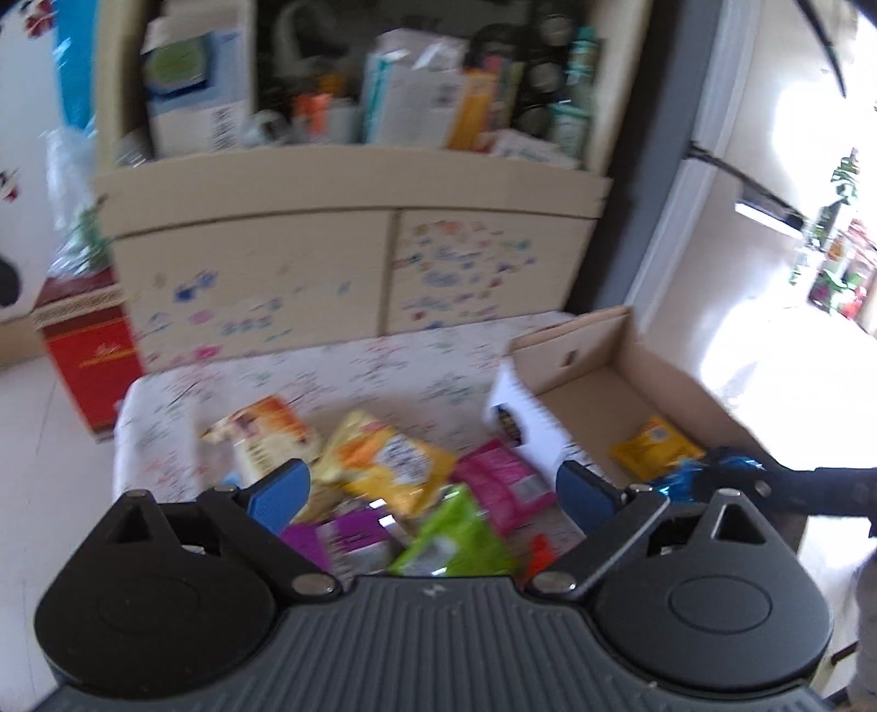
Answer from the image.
To reach the yellow packet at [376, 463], the cardboard box at [576, 386] would have to move horizontally in the image, toward the left.
toward the yellow packet, the camera-relative depth direction for the cardboard box at [576, 386]: closer
